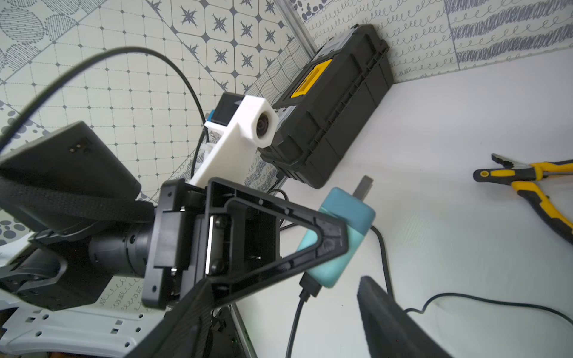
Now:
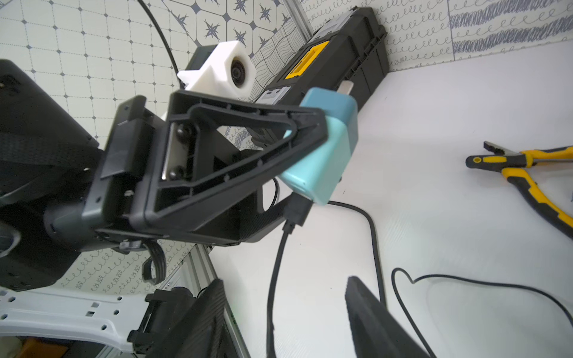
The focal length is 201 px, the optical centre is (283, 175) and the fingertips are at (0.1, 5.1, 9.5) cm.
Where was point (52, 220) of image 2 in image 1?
[96, 250]
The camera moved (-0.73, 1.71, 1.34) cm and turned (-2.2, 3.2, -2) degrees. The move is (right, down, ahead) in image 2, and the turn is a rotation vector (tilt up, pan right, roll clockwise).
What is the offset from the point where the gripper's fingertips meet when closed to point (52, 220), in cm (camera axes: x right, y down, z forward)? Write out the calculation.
Match in image 1: (96, 250)
Lens distortion: small, but non-square pixels can throw off triangulation
Depth by eye ≈ 13.4 cm
Right of the camera = (x - centre x) × depth / focal length = (52 - 283) × 13.4 / 201 = -15.4 cm
Down from the camera = (y - centre y) × depth / focal length = (220 - 175) × 13.4 / 201 = 3.0 cm
From the fingertips = (right, down, depth) - fingertips = (-15.4, 3.0, 13.4) - (0.1, 5.1, 9.5) = (-15.5, -2.1, 3.9) cm
Would closing now pinch that exact spot? no
